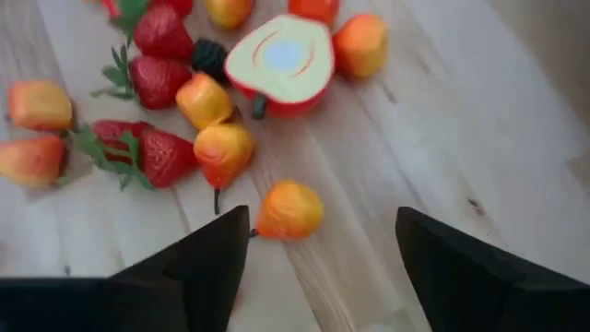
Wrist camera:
The depth of the fruit at pixel (361, 40) is 6 inches.
To point straight at the fruit at pixel (361, 40), the robot's hand shifts in its camera picture up.
The sideways correction needed to align the end effector with the fruit at pixel (361, 40) is 1 inch right.
